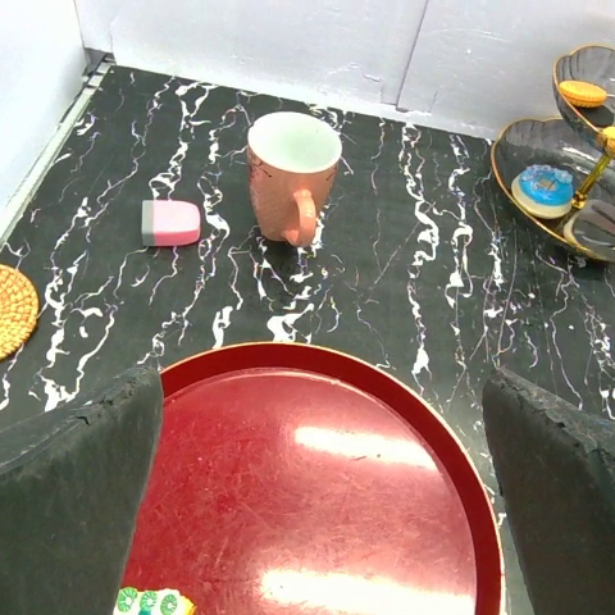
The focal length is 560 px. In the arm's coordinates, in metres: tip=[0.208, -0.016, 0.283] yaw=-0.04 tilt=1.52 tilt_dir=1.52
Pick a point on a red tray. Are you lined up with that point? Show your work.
Red tray: pixel (309, 487)
Spot straight below the gripper: (254, 583)
Offset right in the picture: about 0.035 m
Offset up in the picture: about 0.066 m
Picture right, in the arm's axes = (cos(yaw), sin(yaw)) = (cos(-0.04), sin(-0.04)) = (0.999, -0.040)
Picture up, in the arm's axes = (-sin(yaw), cos(yaw)) = (0.040, 0.999)
Move = offset right * picture right + offset up * picture up = 0.035 * (0.999, -0.040) + 0.066 * (0.040, 0.999) = (0.038, 0.065) m
Target = tip + move = (0.208, -0.016) + (0.038, 0.065) = (0.246, 0.049) m
Length of the move = sqrt(0.038^2 + 0.065^2) = 0.075 m
Lined up (within 0.02 m)? 0.075 >= 0.02, so no
